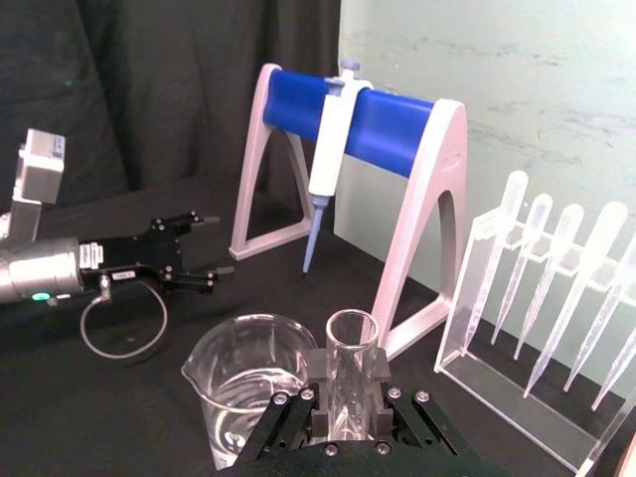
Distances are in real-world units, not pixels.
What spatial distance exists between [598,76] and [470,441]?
544 millimetres

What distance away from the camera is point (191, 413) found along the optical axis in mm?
376

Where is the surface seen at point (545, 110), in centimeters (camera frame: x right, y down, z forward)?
(37.1, -20.9, 63.2)

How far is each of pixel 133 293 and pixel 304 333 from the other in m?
0.32

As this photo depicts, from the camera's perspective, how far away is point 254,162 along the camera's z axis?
55.1 cm

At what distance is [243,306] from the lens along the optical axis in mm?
513

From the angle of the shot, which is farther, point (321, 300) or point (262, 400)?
point (321, 300)

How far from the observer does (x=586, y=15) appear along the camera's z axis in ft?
1.81

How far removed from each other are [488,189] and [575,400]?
0.44 metres

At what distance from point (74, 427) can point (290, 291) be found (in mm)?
284

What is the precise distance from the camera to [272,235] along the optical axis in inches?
25.65

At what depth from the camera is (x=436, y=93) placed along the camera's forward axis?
761 mm

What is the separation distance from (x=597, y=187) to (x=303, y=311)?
0.51 metres

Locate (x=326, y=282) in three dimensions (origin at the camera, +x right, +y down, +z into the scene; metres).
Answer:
(0.014, 0.063, 0.567)

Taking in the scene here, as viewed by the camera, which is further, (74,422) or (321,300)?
(321,300)

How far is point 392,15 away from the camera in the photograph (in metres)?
0.78

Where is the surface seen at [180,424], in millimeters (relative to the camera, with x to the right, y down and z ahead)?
(-129, 175, 366)

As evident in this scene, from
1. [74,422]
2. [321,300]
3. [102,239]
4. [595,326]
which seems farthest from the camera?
[321,300]

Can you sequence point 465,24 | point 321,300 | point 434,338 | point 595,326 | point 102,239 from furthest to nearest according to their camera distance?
1. point 465,24
2. point 321,300
3. point 434,338
4. point 102,239
5. point 595,326

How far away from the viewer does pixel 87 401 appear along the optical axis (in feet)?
1.26

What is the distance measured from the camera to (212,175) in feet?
2.92

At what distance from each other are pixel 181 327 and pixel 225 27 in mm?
599
